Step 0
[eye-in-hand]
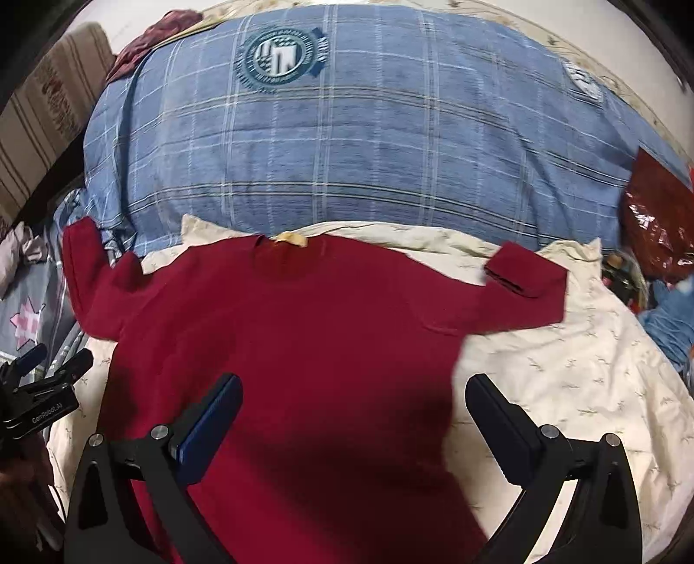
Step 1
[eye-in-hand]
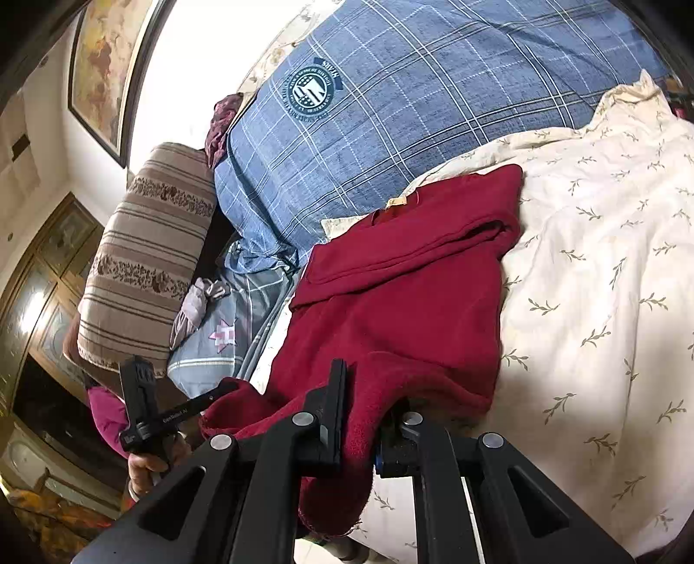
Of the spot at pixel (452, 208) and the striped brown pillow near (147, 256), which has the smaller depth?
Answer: The spot at pixel (452, 208)
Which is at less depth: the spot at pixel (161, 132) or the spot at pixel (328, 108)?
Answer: The spot at pixel (328, 108)
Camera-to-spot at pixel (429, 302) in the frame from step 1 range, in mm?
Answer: 249 millimeters
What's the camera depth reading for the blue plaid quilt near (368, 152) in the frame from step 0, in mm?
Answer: 340 millimeters
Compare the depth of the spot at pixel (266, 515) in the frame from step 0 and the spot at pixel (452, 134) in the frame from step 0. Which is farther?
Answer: The spot at pixel (452, 134) in the frame from step 0
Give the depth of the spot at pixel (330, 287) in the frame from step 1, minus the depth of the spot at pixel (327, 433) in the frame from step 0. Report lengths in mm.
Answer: 216 millimeters
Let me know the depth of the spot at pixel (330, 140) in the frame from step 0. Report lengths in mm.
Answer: 336 millimeters
